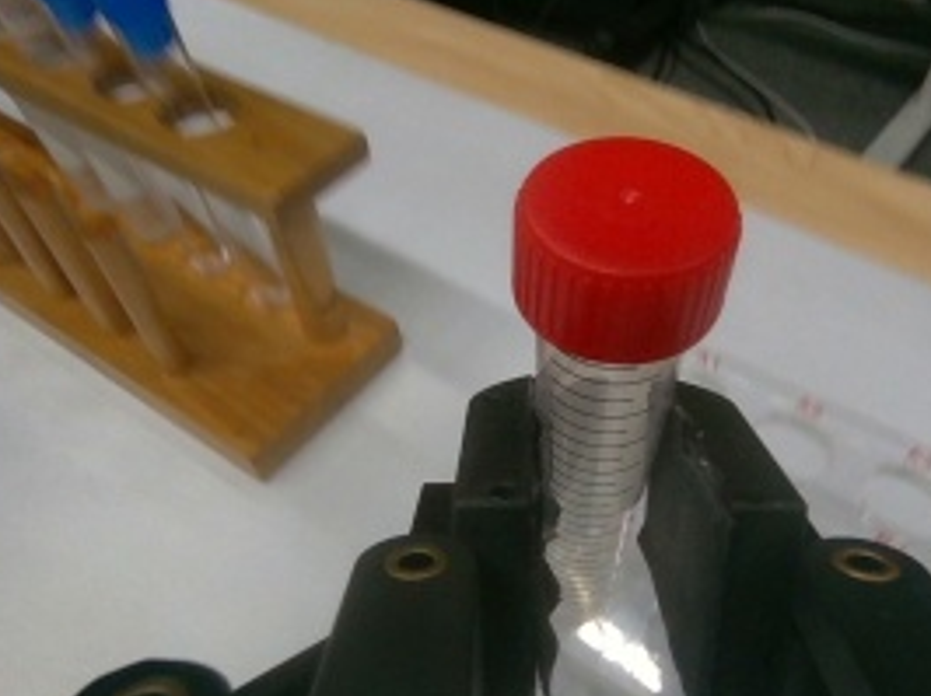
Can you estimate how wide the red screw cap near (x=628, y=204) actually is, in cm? 1.8 centimeters.
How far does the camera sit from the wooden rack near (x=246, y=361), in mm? 244 millimeters.
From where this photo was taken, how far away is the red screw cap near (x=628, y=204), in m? 0.063 meters.
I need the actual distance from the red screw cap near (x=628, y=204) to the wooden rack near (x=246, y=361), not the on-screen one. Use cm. 20.5 centimeters.
